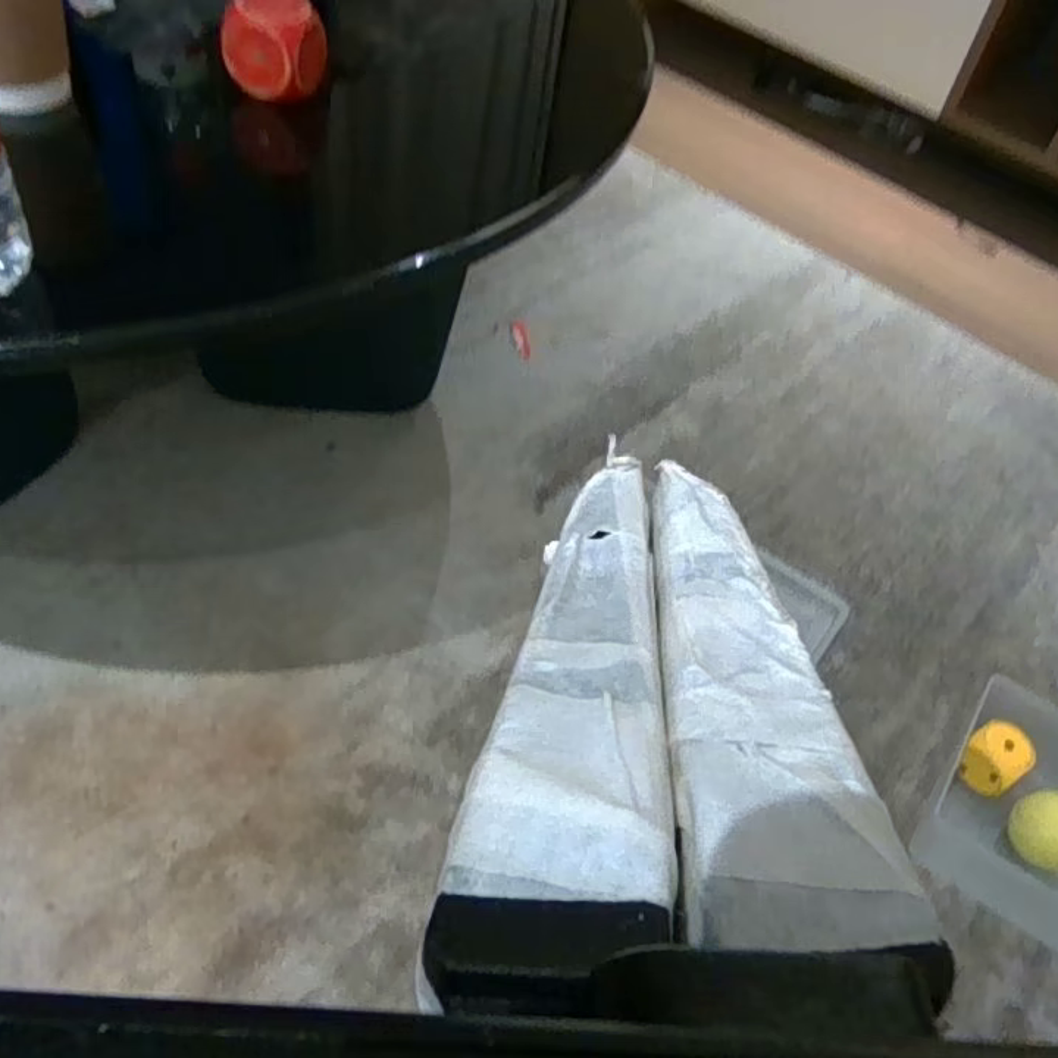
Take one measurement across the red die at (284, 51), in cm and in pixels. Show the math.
Physical size ≈ 6.3 cm
Edge pixels: (222, 51), (326, 51)
Apparent size = 326 − 222 = 104 px
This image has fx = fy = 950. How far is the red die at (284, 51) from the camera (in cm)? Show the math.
Depth = focal length × physical size ÷ apparent size = 950 × 6.3 ÷ 104 = 57.5 cm
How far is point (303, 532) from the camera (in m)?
0.933
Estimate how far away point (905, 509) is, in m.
1.090
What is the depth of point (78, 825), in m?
0.719
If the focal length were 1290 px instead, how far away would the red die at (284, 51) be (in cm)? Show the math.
Depth = focal length × physical size ÷ apparent size = 1290 × 6.3 ÷ 104 = 78.1 cm
